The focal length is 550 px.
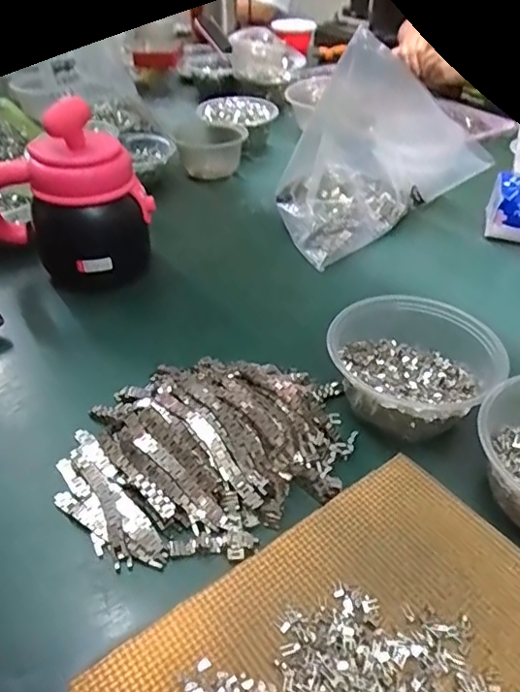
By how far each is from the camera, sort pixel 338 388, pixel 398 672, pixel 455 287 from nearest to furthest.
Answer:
pixel 398 672 < pixel 338 388 < pixel 455 287

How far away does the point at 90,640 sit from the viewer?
311mm

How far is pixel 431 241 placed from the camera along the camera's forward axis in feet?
2.268

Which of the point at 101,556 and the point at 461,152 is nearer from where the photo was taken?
the point at 101,556

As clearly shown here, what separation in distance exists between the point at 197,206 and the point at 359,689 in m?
0.591

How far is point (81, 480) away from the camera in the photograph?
0.391 meters

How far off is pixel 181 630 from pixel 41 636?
81 millimetres

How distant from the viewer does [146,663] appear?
296mm

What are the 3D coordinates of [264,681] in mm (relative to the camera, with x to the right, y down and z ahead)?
(2, 177, 288)

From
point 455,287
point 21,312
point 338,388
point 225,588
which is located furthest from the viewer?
point 455,287

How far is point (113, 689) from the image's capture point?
0.286 metres

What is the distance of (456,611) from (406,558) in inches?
1.57

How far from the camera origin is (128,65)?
3.545 feet

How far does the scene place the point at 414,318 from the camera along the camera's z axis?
493mm

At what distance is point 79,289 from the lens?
54.6 centimetres

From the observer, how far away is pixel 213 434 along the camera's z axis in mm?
375

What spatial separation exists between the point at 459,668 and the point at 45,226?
0.513 m

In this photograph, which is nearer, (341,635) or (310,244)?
(341,635)

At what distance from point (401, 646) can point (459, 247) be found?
0.514 metres

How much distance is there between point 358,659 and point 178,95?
3.639ft

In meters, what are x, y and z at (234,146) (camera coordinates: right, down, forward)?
(-0.038, -0.296, 0.810)

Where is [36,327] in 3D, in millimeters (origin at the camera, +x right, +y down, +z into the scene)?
(-226, -19, 551)
